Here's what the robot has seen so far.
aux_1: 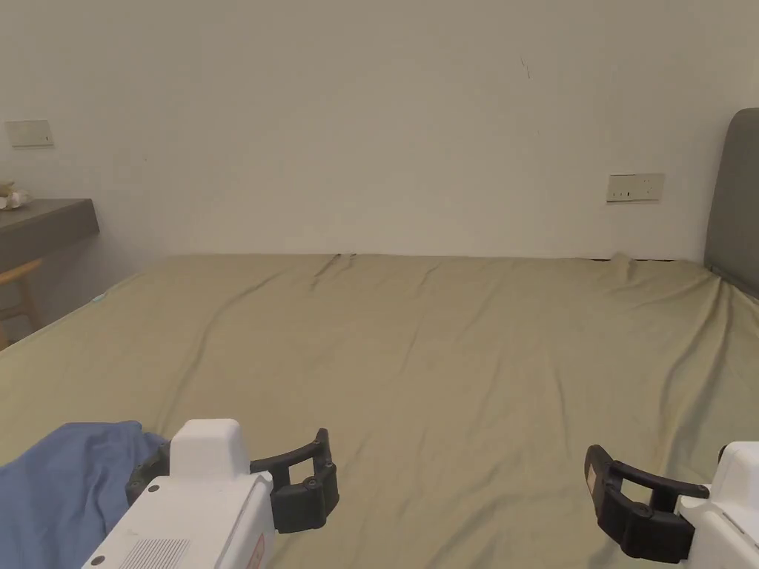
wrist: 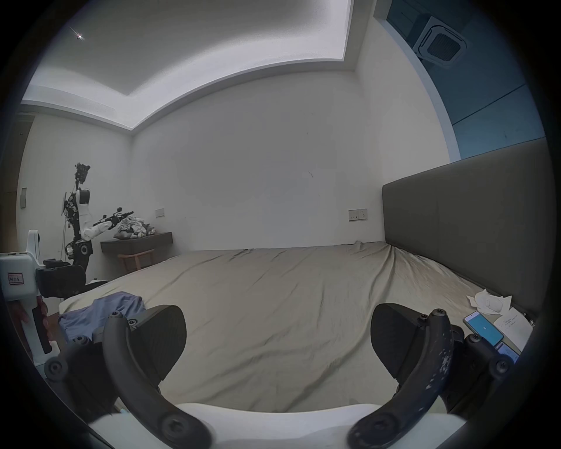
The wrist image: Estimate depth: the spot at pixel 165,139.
1.61 metres

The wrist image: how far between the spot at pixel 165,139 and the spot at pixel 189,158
0.59 metres

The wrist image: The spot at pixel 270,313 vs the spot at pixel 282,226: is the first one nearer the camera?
yes

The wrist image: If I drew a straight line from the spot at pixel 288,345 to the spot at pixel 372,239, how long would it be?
1.31 metres

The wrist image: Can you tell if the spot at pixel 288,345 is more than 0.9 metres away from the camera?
no

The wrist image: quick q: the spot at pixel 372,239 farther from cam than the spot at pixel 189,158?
no

